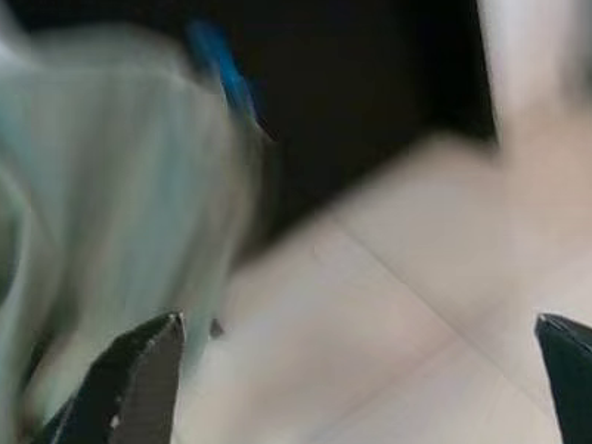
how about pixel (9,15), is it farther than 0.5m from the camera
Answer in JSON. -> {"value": true}
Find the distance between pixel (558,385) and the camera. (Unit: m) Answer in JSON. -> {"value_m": 0.106}
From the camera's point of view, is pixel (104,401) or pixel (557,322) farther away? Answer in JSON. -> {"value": "pixel (557,322)"}
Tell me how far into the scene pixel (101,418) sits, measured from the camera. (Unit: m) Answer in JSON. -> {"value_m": 0.078}
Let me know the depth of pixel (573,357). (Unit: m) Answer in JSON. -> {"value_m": 0.099}
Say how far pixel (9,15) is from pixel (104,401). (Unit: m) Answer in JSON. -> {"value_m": 0.906}
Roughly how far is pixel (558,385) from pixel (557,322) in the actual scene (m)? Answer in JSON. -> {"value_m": 0.012}
